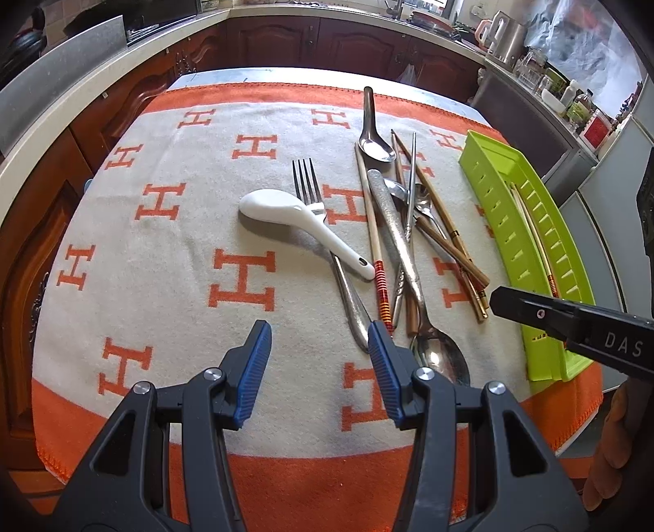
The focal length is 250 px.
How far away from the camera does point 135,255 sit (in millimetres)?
165

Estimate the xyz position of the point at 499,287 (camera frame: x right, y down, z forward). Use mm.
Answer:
(111, 19, 126)

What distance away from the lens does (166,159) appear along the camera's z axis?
0.221 m

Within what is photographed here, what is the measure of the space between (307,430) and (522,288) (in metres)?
0.218

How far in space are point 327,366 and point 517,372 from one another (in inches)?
6.80

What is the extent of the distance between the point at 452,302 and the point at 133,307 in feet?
0.811

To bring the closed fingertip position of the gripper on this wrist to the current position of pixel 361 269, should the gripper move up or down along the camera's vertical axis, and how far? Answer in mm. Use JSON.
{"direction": "up", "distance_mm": 26}

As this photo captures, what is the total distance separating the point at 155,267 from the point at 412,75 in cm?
112.3

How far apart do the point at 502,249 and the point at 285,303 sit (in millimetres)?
220

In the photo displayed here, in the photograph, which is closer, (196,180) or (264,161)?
(196,180)

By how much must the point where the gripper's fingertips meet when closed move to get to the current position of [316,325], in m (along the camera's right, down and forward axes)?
(-0.003, 0.010, 0.030)

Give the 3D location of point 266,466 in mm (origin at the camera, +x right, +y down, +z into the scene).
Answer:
(-32, 126, 110)

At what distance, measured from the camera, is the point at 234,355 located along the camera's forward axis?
90 millimetres

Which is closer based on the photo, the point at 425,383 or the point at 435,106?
the point at 425,383

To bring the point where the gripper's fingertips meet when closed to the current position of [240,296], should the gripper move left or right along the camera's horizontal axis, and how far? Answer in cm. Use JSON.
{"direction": "left", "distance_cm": 5.4}

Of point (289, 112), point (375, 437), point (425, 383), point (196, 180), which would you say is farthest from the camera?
point (289, 112)

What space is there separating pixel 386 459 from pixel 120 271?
0.238 metres

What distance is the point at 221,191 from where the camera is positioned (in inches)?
8.10

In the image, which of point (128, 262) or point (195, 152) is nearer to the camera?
point (128, 262)

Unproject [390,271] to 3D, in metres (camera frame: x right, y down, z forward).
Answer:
(0.054, 0.011, 0.187)

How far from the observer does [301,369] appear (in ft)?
0.474

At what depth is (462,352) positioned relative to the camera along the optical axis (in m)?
0.160

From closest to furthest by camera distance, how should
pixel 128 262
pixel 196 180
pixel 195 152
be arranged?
1. pixel 128 262
2. pixel 196 180
3. pixel 195 152

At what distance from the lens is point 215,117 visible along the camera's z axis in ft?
0.872

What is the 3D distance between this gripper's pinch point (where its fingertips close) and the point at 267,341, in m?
0.032

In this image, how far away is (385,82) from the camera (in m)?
0.402

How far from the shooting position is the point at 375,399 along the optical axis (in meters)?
0.139
